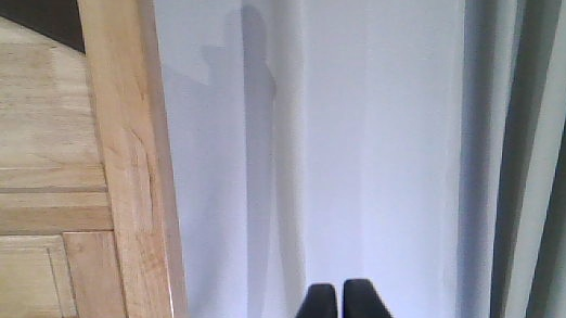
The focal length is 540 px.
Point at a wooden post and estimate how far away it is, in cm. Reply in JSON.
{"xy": [136, 207], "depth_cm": 64.9}
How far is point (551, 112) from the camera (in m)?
0.814
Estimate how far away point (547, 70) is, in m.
0.789
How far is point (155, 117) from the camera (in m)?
0.630
